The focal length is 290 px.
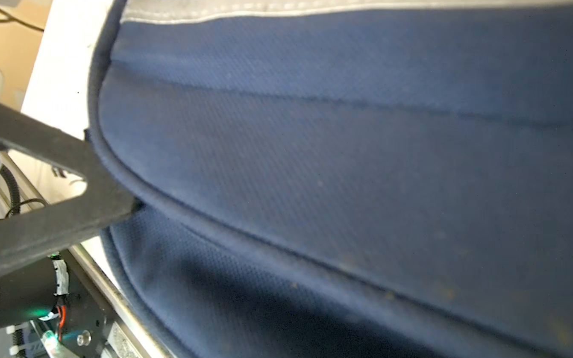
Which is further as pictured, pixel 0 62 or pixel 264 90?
pixel 0 62

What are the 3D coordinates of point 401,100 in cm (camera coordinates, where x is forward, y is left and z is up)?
(5.1, -1.9, 1.3)

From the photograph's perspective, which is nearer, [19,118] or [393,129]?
[393,129]

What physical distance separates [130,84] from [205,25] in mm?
28

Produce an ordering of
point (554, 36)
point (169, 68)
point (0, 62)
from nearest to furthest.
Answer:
point (554, 36) < point (169, 68) < point (0, 62)

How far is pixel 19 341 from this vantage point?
0.29 meters

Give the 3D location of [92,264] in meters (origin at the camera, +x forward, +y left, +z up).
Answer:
(0.296, 0.216, -0.088)

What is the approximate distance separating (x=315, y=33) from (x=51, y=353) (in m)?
0.39

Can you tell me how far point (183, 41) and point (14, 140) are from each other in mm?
60

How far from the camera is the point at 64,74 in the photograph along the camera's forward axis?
13.29 inches

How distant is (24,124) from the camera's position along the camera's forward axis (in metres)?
0.08

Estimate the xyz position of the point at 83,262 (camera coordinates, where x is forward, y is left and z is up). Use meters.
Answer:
(0.300, 0.229, -0.088)

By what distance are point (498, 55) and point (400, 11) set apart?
0.055 feet

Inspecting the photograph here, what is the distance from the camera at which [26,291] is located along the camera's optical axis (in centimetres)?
26.5

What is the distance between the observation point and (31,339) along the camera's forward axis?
0.940ft

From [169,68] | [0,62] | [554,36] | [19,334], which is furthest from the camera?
[0,62]

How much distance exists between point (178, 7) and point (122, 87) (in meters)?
0.03

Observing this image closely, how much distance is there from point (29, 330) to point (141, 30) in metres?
0.38

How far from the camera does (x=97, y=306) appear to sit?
269 millimetres

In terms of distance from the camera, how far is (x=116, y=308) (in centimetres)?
26.9

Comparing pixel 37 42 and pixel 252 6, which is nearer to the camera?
pixel 252 6

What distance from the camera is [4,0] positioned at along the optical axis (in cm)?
9.5

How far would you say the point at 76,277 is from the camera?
28.6 centimetres
